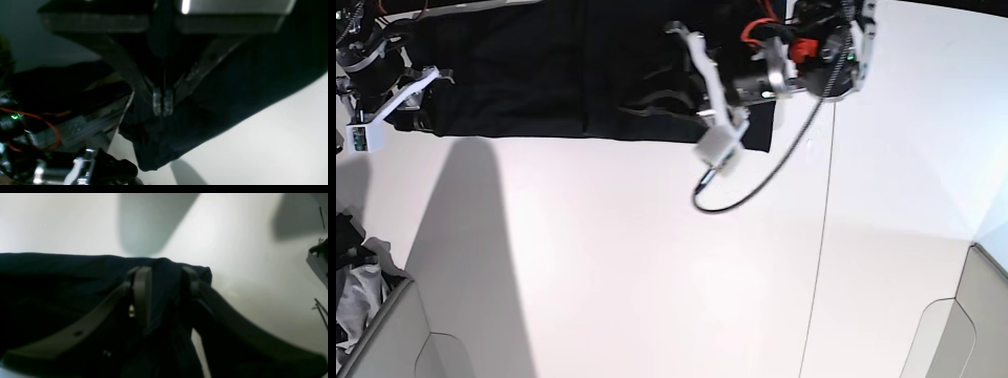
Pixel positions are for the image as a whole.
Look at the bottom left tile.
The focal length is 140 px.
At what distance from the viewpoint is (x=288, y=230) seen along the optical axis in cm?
19.0

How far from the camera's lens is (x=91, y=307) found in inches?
6.18

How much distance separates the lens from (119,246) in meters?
0.20

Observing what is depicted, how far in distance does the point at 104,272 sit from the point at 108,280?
0.01 m

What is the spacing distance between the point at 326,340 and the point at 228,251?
0.558 feet

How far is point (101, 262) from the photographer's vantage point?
0.16m

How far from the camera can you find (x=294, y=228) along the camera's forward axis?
7.49 inches

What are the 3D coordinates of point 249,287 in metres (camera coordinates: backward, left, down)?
(-0.185, -0.113, 0.002)

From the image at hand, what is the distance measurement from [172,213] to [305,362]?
0.20 m

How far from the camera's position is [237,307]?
0.601 ft

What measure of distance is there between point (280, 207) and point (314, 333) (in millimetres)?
174

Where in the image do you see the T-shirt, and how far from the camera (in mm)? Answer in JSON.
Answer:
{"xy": [64, 277], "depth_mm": 158}

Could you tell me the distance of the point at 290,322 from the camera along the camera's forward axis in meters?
0.18

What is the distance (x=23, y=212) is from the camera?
205 mm

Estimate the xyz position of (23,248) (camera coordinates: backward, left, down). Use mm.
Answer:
(-200, 203, -54)
